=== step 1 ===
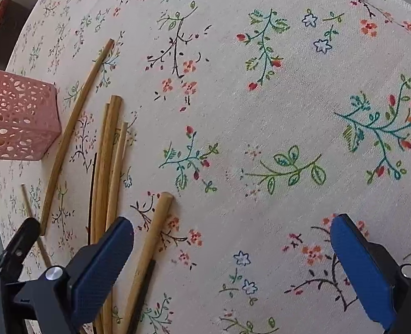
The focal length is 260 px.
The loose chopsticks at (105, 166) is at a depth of 19 cm.
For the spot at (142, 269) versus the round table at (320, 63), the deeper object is the spot at (142, 269).
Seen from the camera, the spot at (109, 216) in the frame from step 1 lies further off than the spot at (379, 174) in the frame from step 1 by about 8 cm.
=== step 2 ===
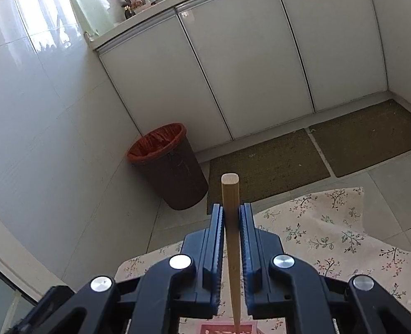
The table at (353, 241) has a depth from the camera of 36 cm.
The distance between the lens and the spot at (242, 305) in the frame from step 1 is 14 cm.
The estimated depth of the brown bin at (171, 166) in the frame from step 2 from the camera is 94 cm.
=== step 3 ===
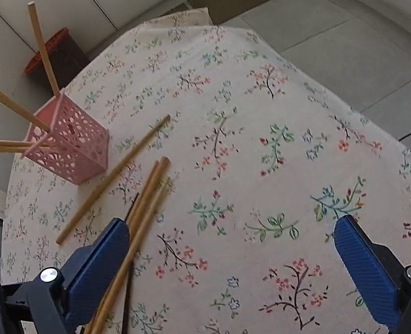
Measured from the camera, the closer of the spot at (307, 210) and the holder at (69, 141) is the spot at (307, 210).
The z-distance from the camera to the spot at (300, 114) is 23 cm.
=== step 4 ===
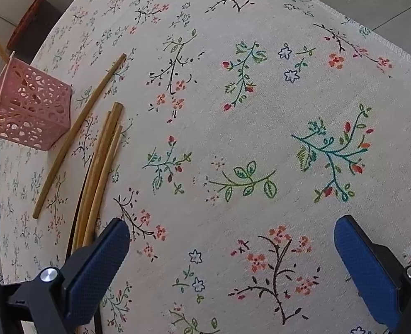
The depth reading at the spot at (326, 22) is 15 cm.
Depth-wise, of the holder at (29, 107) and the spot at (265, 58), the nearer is the spot at (265, 58).
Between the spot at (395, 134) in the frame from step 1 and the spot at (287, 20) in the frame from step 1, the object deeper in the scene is the spot at (287, 20) in the frame from step 1.
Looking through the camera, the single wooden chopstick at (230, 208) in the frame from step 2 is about 11 cm away.
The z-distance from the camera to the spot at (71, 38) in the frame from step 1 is 25 cm.
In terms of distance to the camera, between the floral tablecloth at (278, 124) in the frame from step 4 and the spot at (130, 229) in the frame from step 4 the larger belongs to the spot at (130, 229) in the frame from step 4.
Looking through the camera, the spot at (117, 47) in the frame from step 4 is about 25 cm away.
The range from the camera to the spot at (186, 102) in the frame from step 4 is 18 cm.
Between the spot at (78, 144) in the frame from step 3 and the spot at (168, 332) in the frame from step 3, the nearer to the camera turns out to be the spot at (168, 332) in the frame from step 3.
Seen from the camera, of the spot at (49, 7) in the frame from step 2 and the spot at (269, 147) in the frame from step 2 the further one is the spot at (269, 147) in the frame from step 2.
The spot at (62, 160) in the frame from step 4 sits 26 cm from the camera.
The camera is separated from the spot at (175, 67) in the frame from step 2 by 99 cm.
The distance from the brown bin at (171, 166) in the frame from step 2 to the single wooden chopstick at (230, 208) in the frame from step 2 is 84 cm.
